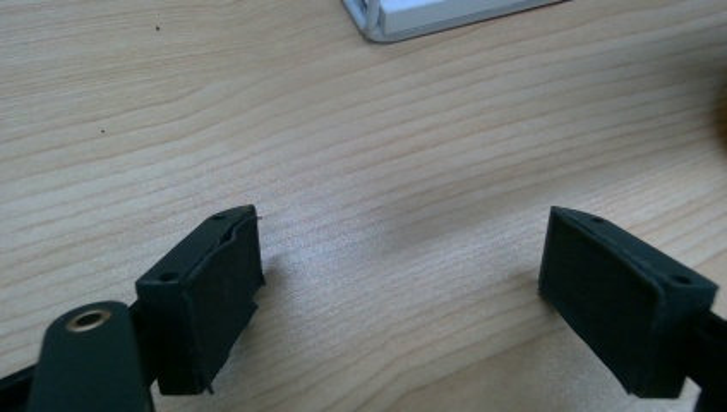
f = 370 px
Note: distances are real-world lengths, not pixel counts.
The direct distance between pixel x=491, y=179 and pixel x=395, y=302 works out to 2.0 inches.
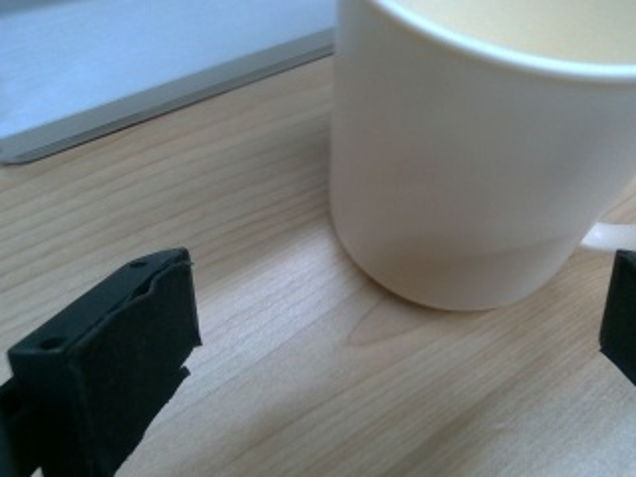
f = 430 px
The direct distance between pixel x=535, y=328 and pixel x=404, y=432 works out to 2.2 inches.
